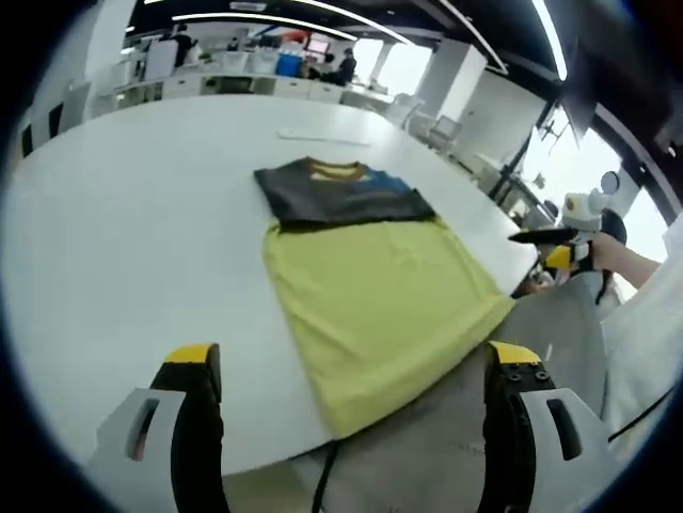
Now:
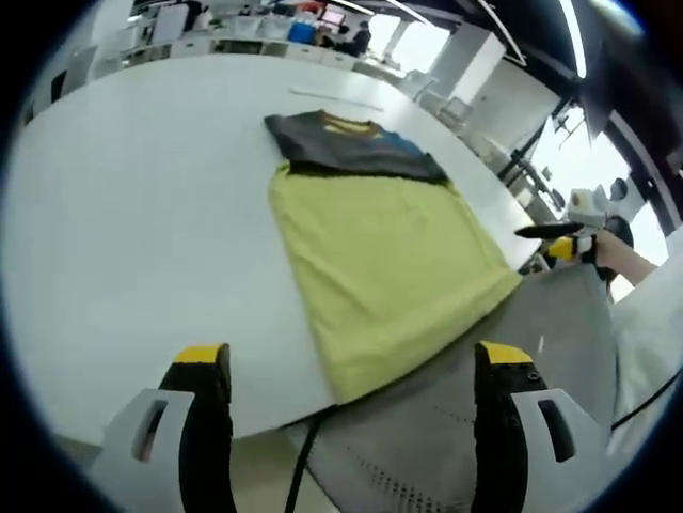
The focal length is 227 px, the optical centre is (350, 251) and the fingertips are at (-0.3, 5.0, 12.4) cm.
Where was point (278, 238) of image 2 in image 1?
[274, 298]
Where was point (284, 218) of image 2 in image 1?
[277, 278]
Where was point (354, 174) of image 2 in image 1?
[341, 225]
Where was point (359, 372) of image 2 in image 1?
[353, 411]
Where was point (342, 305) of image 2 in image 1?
[334, 355]
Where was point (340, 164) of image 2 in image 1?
[328, 215]
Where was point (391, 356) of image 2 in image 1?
[383, 395]
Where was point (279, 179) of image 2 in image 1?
[270, 239]
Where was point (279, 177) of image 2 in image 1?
[270, 238]
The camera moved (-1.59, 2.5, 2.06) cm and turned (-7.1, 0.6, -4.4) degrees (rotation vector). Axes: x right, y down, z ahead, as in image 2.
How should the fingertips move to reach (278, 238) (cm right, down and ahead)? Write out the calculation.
Same point in image 1: (274, 298)
Lens distortion: too large to triangulate
Estimated depth: about 19.3 cm
Right of the camera: about -6.4 cm
Down from the camera: about -1.1 cm
Offset = (right, down, depth) - fingertips = (-6.4, -1.1, 19.3) - (-0.3, 5.0, 12.4) = (-6.1, -6.1, 6.9) cm
Between the fingers? no
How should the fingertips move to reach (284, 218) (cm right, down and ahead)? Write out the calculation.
Same point in image 1: (277, 278)
Lens distortion: too large to triangulate
Estimated depth: about 20.6 cm
Right of the camera: about -6.3 cm
Down from the camera: about -3.1 cm
Offset = (right, down, depth) - fingertips = (-6.3, -3.1, 20.6) - (-0.3, 5.0, 12.4) = (-6.0, -8.1, 8.2) cm
Between the fingers? no
